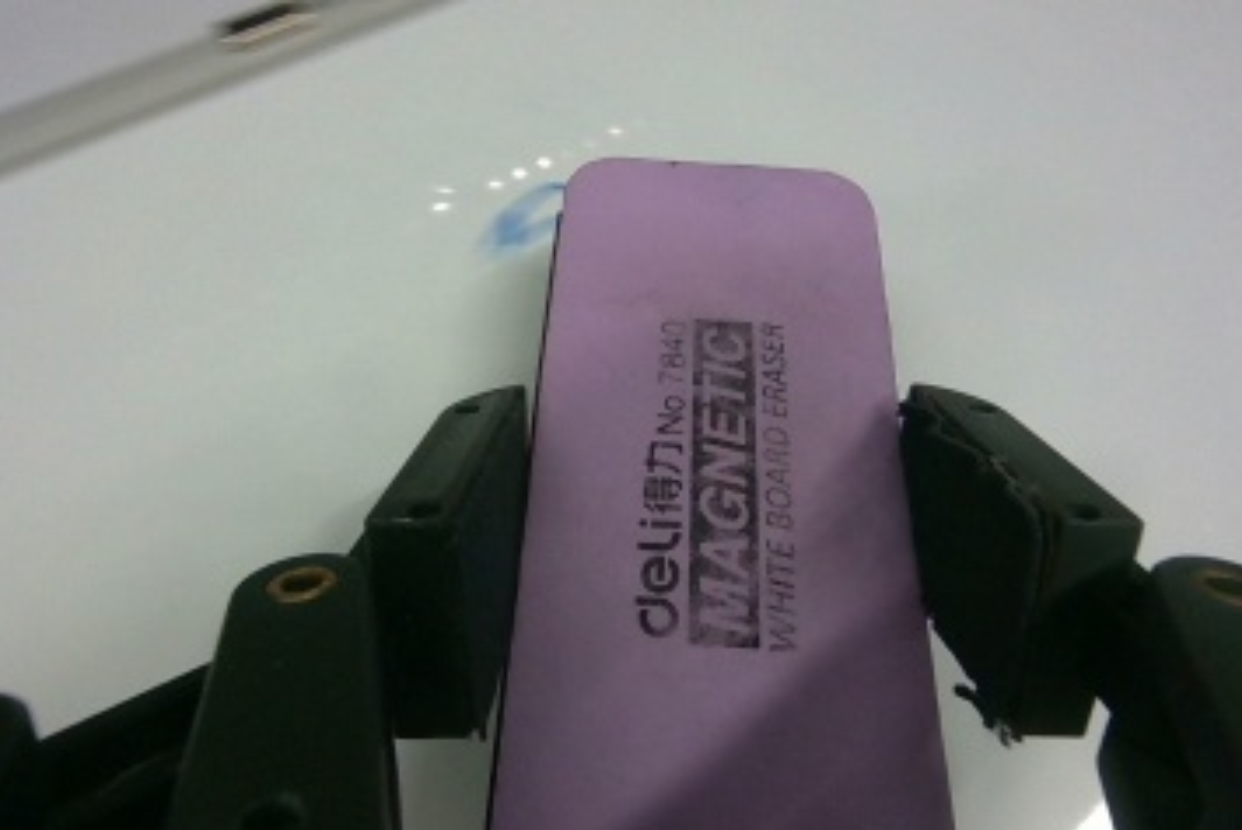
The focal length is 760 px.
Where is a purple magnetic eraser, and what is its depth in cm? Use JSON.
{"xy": [722, 705], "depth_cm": 7.5}
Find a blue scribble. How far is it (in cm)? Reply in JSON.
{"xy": [523, 225], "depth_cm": 15.1}
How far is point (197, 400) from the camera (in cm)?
13.0
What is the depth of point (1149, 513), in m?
0.13
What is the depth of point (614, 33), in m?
0.18
